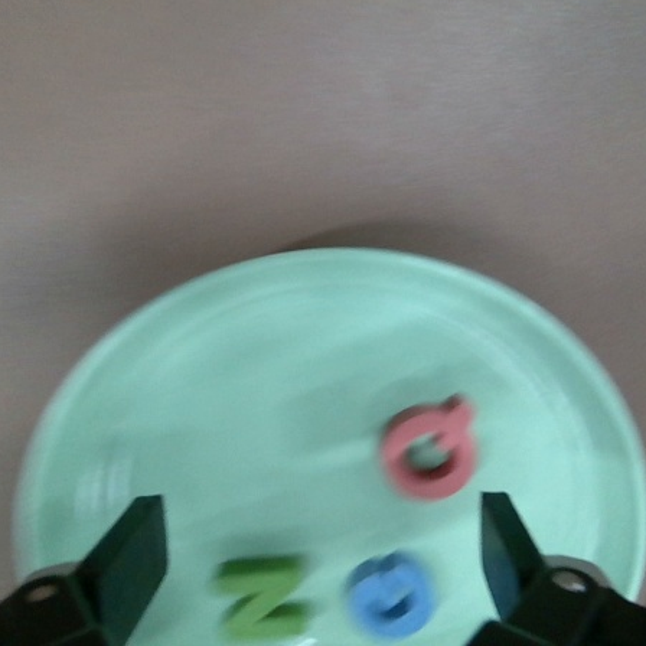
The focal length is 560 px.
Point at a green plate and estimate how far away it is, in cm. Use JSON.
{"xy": [238, 400], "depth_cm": 18.5}
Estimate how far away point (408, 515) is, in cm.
19.7
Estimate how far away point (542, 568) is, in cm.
11.2
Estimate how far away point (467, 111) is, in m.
0.170
